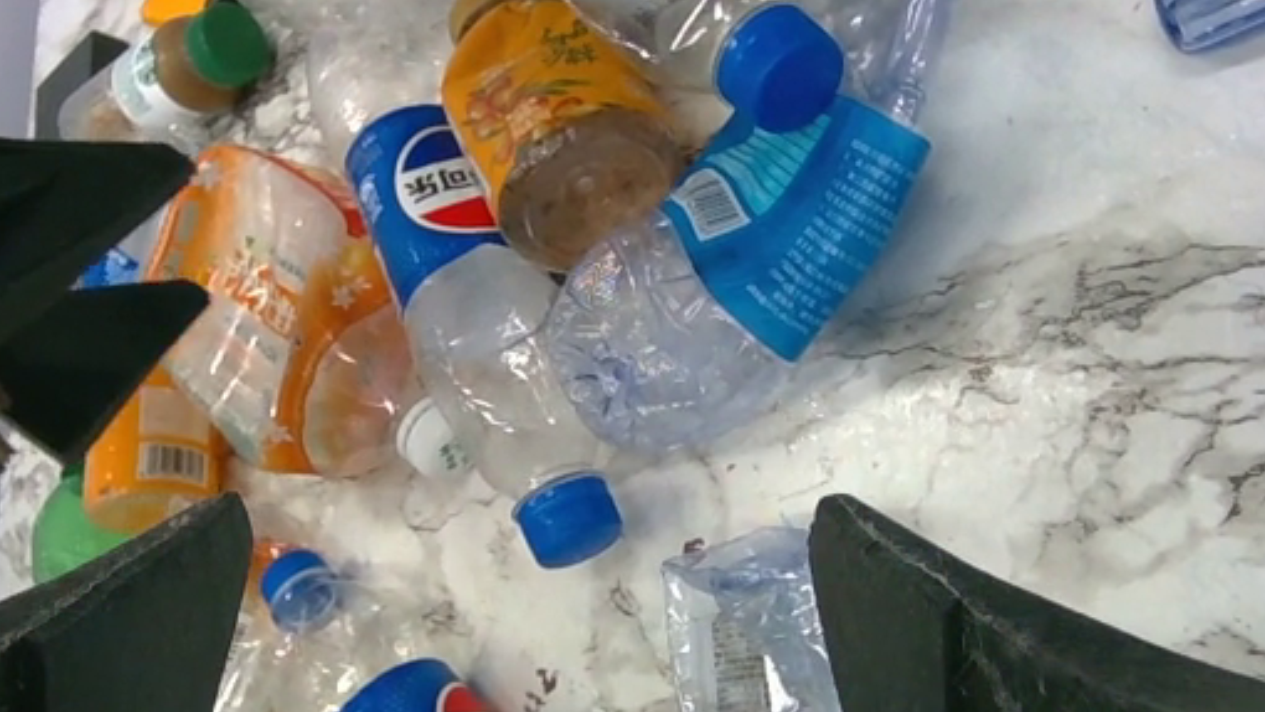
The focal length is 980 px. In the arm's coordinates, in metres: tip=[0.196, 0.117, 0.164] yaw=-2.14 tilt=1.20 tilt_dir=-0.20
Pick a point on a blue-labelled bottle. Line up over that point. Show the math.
Blue-labelled bottle: pixel (474, 303)
Going straight down, the gripper lands at: (936, 535)
Error right in the image ≈ -0.127 m
Error up in the image ≈ 0.079 m
Image right, in the arm's axes = (cos(yaw), sin(yaw)) = (cos(-2.14), sin(-2.14)) = (-0.539, -0.842)
Image up, in the arm's axes = (-sin(yaw), cos(yaw)) = (0.842, -0.539)
Move = error right × image right + error up × image up = -0.127 × (-0.539, -0.842) + 0.079 × (0.842, -0.539) = (0.135, 0.064) m
Target = tip + move = (0.196, 0.117) + (0.135, 0.064) = (0.331, 0.181) m
Distance to move = √(0.135² + 0.064²) = 0.149 m
Lined up to begin with (within 0.02 m)? 0.149 ≥ 0.02, so no
